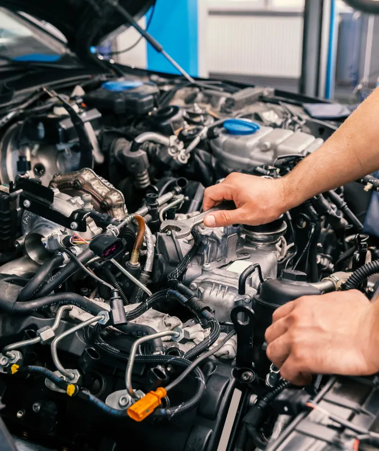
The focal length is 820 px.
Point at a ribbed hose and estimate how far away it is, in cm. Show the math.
Position in the image: (157, 361)
Edges: (94, 332), (200, 399)
Apparent span = sqrt((200 - 94)**2 + (399 - 332)**2) = 125 px
Actual span ~ 14.3 cm
Distance = focal length * actual span / apparent span = 820 * 14.3 / 125 = 93.8 cm
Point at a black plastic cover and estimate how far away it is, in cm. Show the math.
Position in the image: (124, 100)
Edges: (84, 101), (155, 98)
Apparent span = sqrt((155 - 84)**2 + (101 - 98)**2) = 71 px
Actual span ~ 13.0 cm
Distance = focal length * actual span / apparent span = 820 * 13.0 / 71 = 150.1 cm
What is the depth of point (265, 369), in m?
0.984
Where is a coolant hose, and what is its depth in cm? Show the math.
Position in the image: (65, 273)
Edges: (38, 296), (91, 251)
Apparent span = sqrt((91 - 38)**2 + (296 - 251)**2) = 70 px
Actual span ~ 8.9 cm
Distance = focal length * actual span / apparent span = 820 * 8.9 / 70 = 104.3 cm
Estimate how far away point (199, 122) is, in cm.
148.1
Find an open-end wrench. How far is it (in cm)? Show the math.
Position in the image: (192, 221)
Edges: (161, 231), (233, 203)
Apparent span = sqrt((233 - 161)**2 + (231 - 203)**2) = 77 px
Actual span ~ 11.0 cm
Distance = focal length * actual span / apparent span = 820 * 11.0 / 77 = 117.1 cm
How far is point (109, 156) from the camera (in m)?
1.422
